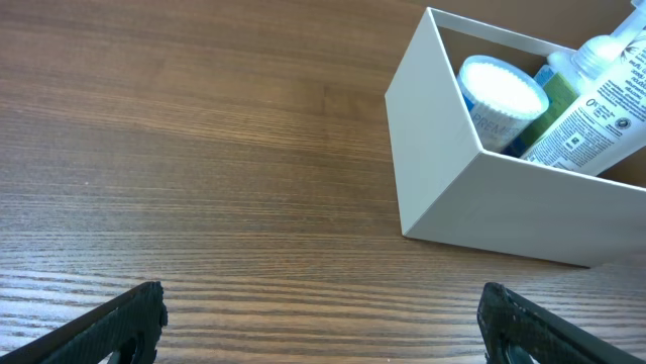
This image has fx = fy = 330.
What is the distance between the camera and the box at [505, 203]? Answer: Estimated at 0.216 meters.
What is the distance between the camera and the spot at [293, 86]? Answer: Estimated at 0.344 meters.
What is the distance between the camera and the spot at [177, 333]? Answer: Estimated at 0.184 meters.
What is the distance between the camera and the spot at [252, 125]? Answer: Estimated at 0.295 meters.
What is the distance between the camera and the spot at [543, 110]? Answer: Estimated at 0.273 meters.
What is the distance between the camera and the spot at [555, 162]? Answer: Estimated at 0.264 meters.
